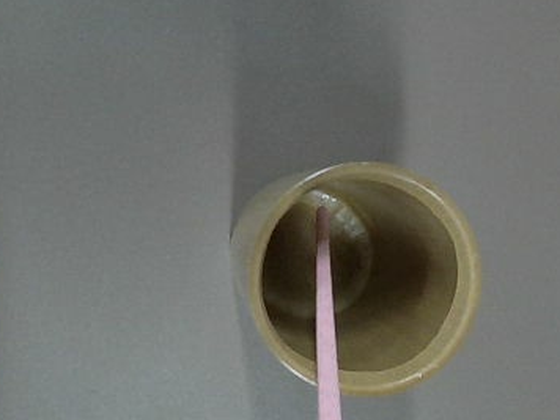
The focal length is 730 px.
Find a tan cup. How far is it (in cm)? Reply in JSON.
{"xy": [403, 244], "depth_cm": 31.9}
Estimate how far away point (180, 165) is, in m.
0.361
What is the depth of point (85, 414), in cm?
36.6
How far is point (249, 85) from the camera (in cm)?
36.1
